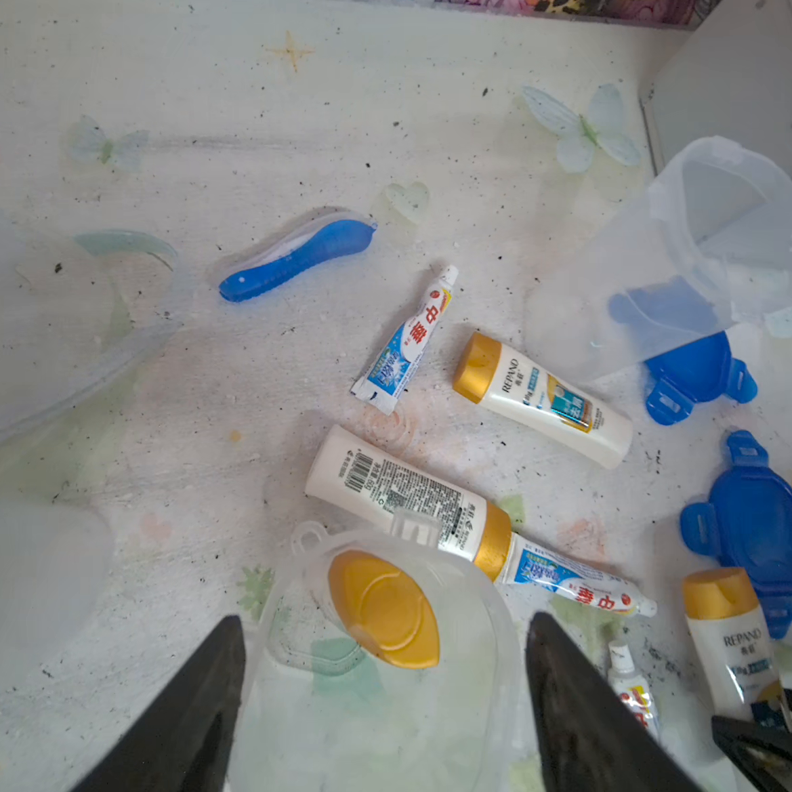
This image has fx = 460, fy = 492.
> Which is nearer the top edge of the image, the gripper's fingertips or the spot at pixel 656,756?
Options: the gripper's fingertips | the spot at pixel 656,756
the gripper's fingertips
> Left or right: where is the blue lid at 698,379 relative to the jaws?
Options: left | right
right
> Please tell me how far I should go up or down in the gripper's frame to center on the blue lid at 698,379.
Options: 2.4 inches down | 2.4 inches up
2.4 inches down
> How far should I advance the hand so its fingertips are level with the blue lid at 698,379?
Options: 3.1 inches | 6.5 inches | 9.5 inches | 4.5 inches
9.5 inches
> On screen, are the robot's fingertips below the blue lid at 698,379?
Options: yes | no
yes
